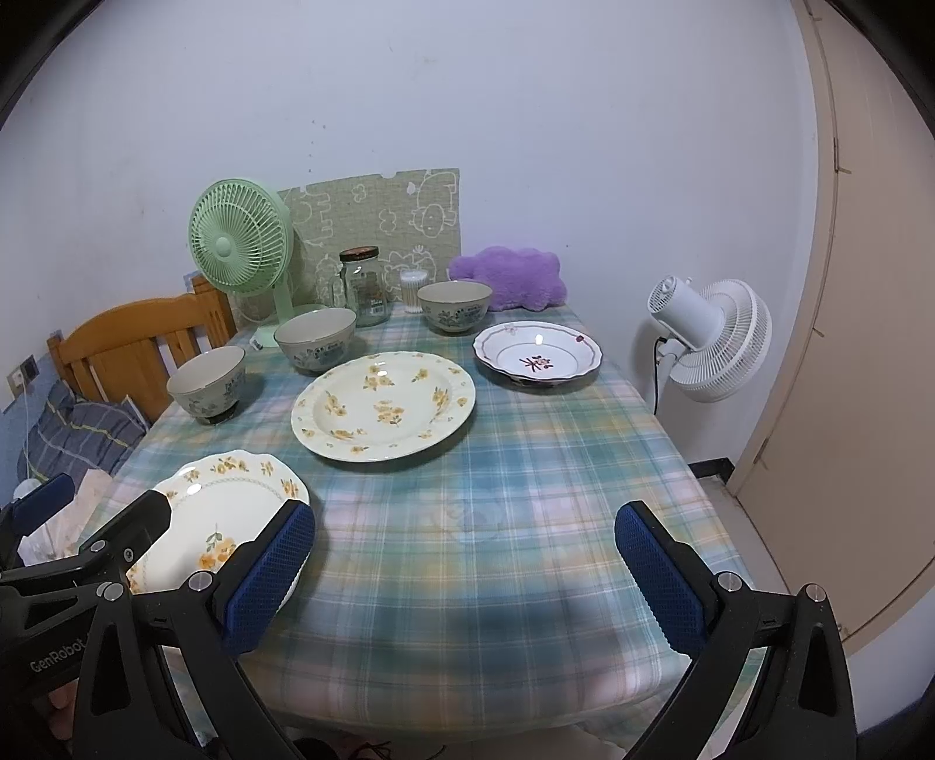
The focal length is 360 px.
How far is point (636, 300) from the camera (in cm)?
77.9
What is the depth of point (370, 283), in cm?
59.7
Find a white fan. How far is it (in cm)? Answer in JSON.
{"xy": [722, 325], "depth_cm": 59.0}
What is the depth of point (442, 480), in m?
0.329
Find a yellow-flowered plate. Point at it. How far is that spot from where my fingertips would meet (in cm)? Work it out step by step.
Where the fingertips would meet: pixel (467, 498), depth ≈ 12.9 cm
Yellow-flowered plate: pixel (387, 404), depth ≈ 42.4 cm
Forward = object depth - fingertip depth = 42.4 - 12.9 = 29.5 cm
Right of the fingertips ≈ -9.3 cm
Down from the fingertips ≈ -3.0 cm
Distance = √(forward² + right² + down²) = √(29.5² + (-9.3)² + (-3.0)²) = 31.1 cm
